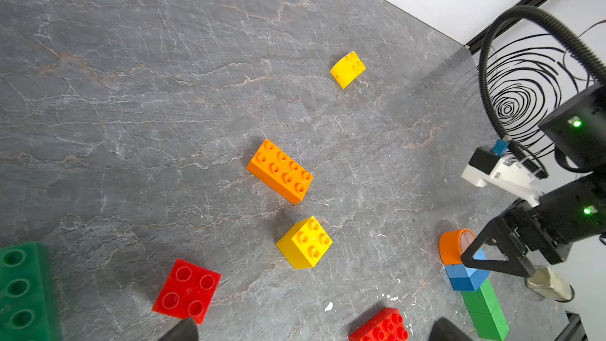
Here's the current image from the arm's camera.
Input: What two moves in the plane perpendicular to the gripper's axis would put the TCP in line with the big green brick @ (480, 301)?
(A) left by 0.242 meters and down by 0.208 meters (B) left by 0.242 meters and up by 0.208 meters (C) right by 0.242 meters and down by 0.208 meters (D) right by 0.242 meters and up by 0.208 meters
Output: C
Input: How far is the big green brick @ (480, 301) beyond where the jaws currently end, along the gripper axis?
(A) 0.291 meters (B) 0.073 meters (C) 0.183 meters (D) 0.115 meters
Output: C
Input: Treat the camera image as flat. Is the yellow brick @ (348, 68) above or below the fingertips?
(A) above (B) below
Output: A
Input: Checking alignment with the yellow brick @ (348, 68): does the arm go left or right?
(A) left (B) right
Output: B
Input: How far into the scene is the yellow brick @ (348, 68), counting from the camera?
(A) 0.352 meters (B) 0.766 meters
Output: A
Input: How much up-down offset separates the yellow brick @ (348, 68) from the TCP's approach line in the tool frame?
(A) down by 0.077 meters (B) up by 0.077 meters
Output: B
